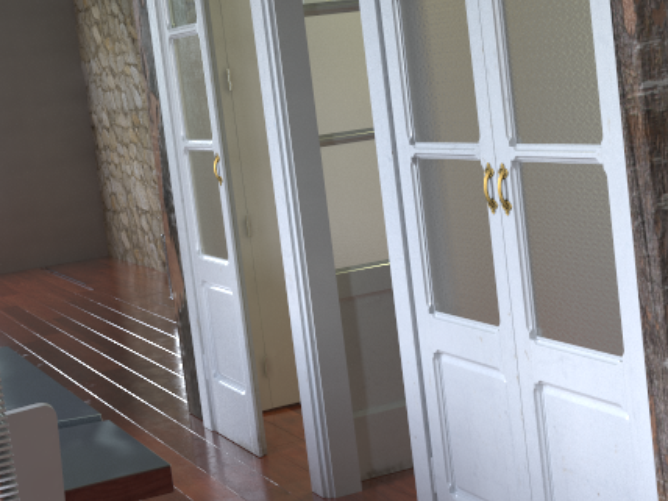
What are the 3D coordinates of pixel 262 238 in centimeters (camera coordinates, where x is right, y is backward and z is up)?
(-29, -574, 5)

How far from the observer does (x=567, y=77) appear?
2.91 metres

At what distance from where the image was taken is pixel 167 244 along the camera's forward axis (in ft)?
19.2

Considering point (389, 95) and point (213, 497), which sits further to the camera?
point (213, 497)

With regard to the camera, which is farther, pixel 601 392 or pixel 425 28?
pixel 425 28

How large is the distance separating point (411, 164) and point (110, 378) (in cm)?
362

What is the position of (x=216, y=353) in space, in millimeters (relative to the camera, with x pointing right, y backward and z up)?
(-463, -5470, -405)

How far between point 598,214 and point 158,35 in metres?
2.90

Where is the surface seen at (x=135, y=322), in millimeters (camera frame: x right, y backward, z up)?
(-1202, -8403, -433)

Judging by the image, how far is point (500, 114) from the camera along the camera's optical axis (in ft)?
10.4

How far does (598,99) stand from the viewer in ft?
9.26

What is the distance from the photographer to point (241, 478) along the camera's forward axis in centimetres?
493

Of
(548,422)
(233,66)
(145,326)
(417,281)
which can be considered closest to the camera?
(548,422)

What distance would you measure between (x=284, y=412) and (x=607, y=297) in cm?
302

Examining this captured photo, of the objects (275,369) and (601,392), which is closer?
(601,392)

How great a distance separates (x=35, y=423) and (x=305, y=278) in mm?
2218

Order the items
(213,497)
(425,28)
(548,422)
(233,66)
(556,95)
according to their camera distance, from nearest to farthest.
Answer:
(556,95)
(548,422)
(425,28)
(213,497)
(233,66)

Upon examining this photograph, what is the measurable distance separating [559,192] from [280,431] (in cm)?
271

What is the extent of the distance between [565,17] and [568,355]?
744 mm

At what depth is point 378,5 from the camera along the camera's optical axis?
3.63 m

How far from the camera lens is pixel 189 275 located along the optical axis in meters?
5.55

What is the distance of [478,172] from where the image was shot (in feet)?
10.9

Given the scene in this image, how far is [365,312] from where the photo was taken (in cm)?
469
